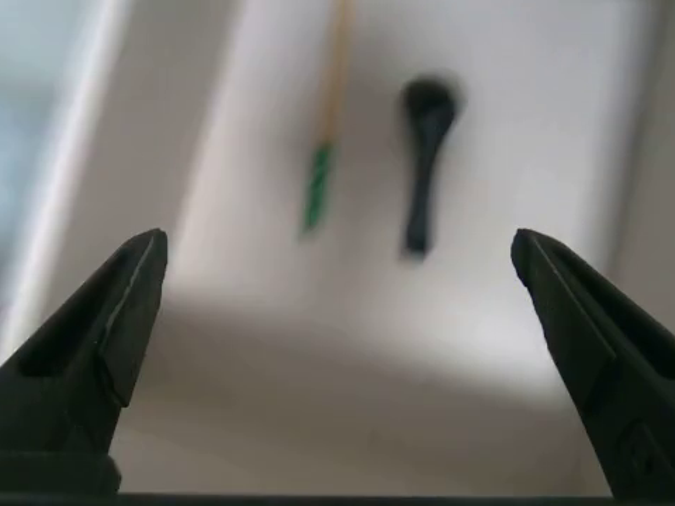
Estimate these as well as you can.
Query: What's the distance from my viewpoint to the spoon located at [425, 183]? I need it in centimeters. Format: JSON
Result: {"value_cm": 37.0}
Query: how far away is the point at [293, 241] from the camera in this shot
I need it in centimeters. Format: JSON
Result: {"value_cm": 37.9}
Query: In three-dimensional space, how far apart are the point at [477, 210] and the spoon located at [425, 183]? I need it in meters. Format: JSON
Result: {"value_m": 0.046}
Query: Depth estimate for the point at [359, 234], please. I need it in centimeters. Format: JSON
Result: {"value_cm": 37.7}
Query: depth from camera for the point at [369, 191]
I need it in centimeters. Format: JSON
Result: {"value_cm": 38.0}
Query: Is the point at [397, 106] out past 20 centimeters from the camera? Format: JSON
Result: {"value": true}
